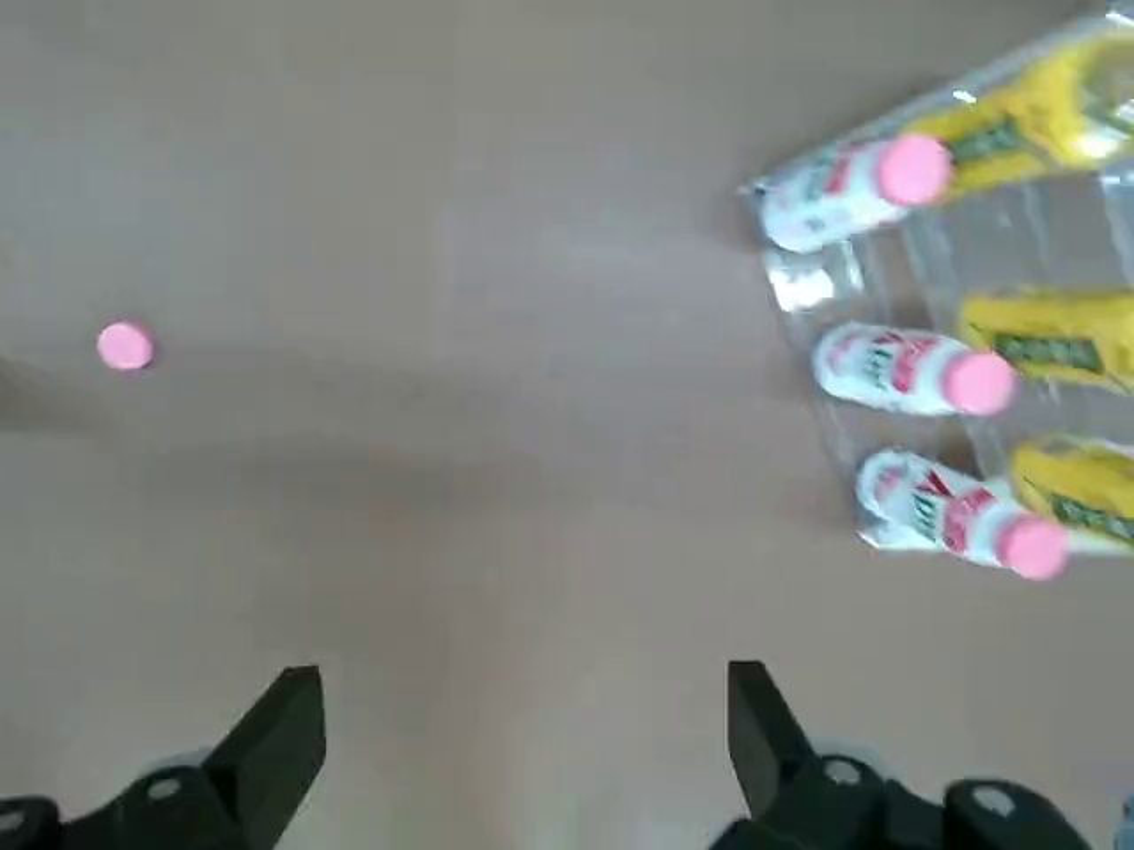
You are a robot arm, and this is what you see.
- Along the viewing direction, how far away is the cap at [123, 347] in inches? Number only.
= 23.1
- Please work out how wide the cap at [123, 347] is. In inches, please. Number only.
= 2.0
